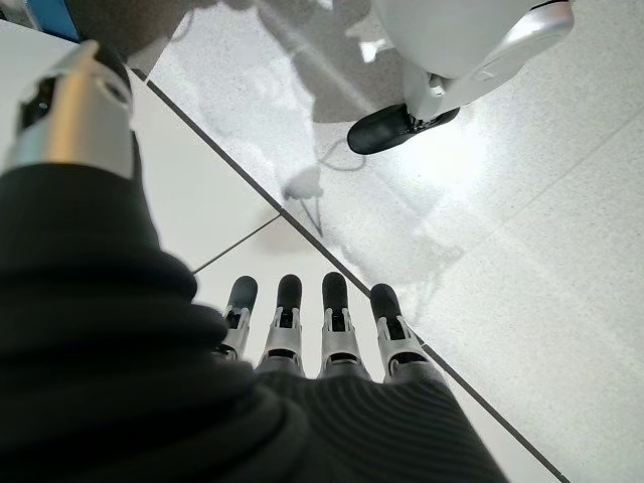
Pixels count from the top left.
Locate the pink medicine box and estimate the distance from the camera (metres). This photo doesn't show any pink medicine box.
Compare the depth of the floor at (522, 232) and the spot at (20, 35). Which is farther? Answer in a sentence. Of the pair the floor at (522, 232) and the spot at (20, 35), the one farther out is the floor at (522, 232).
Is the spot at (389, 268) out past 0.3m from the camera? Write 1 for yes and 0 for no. 1
